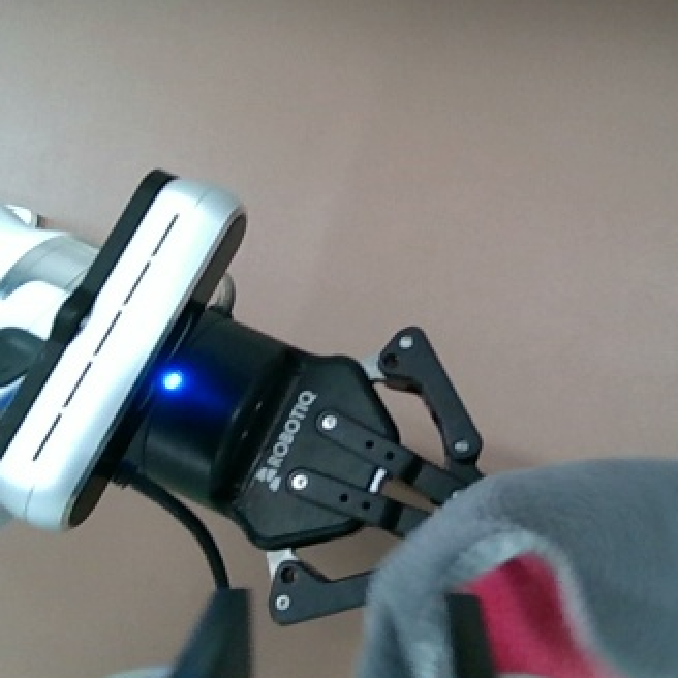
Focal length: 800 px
[INFO] wrist-cam gripper alignment to the cloth located at 592,559: Right: 5.9 centimeters, up: 0.1 centimeters
[INFO] offset from gripper axis to the pink underside: Right: 4.4 centimeters, down: 1.7 centimeters
[INFO] fingertip plane to the pink underside: 3.3 centimeters
